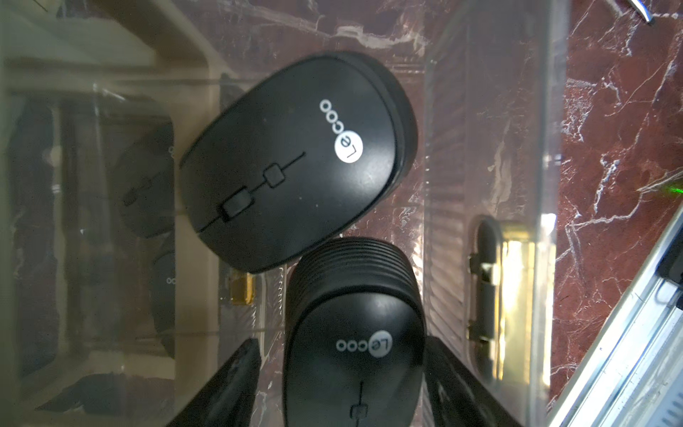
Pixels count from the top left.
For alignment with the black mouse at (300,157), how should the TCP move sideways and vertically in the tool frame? left: 0.014 m, up: 0.067 m
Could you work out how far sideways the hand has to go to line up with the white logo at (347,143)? right: 0.002 m
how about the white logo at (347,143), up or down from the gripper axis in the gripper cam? up
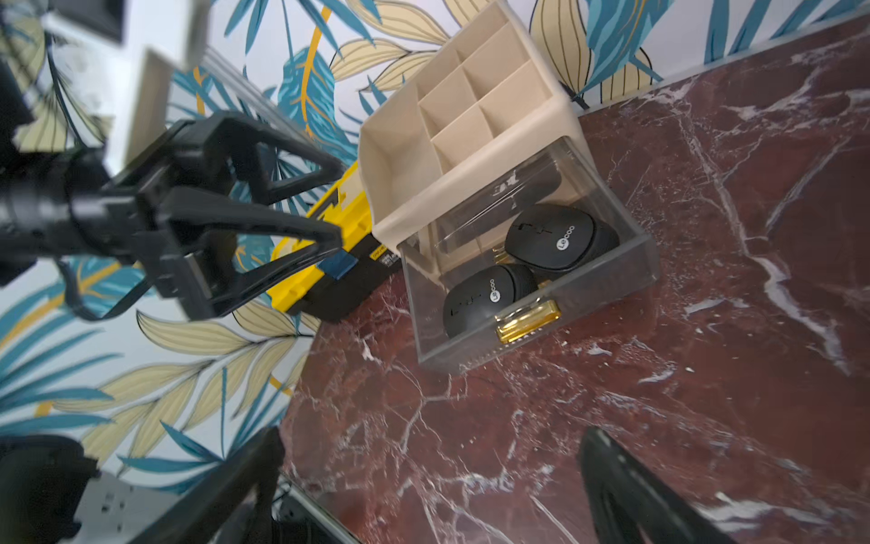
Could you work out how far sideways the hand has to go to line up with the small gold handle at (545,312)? right: 0.083 m
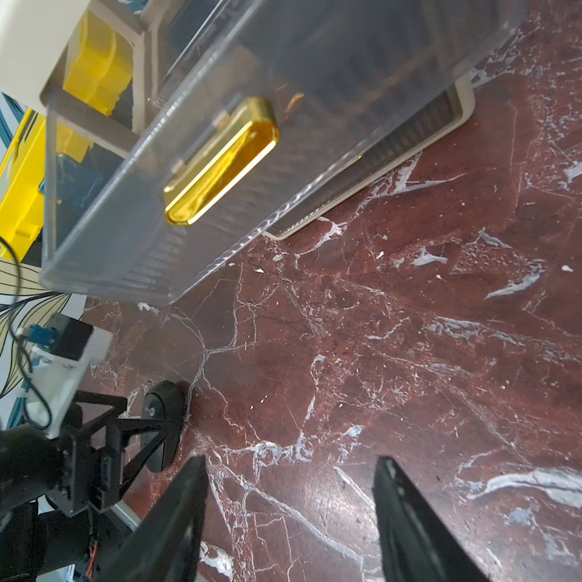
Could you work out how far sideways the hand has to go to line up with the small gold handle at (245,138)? left: 0.013 m
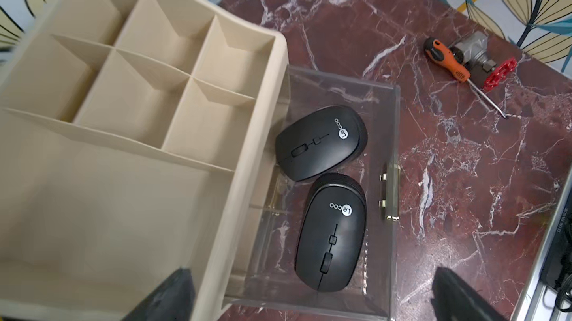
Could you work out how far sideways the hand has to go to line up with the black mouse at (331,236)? right: 0.018 m
